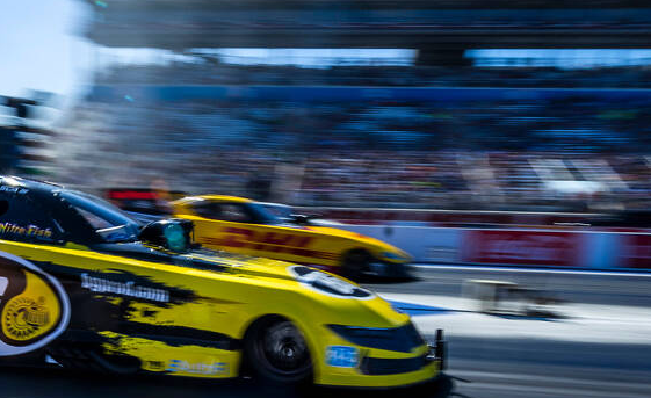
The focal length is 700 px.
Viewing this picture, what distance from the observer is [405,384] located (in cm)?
417

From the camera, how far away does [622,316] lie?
7877mm

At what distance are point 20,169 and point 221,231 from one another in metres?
5.77

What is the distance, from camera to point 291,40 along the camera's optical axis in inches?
1120

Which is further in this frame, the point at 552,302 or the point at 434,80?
the point at 434,80

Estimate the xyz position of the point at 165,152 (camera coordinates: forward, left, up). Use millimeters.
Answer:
(23548, 5464, 1570)

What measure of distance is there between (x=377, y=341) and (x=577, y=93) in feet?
76.7

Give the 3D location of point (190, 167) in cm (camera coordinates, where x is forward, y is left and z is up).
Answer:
(2226, 434, 100)

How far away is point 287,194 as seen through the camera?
64.8 feet

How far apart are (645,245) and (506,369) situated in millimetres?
9507

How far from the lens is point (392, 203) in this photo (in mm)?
19303

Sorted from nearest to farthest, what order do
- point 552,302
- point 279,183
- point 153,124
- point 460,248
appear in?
1. point 552,302
2. point 460,248
3. point 279,183
4. point 153,124

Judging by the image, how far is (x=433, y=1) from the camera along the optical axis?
27.6 meters

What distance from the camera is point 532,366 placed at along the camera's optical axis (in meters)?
5.20

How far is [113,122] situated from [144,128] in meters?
1.80

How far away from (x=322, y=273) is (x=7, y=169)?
10.4 m

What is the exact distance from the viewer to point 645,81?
2575cm

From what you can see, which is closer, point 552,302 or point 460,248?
point 552,302

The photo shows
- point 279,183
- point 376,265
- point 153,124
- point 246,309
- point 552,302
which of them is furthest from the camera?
point 153,124

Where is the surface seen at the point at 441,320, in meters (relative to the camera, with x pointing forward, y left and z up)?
(6.93, -1.11, -1.19)

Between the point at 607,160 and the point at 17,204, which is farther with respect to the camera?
the point at 607,160

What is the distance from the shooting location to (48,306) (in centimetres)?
417

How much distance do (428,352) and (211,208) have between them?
5961 mm
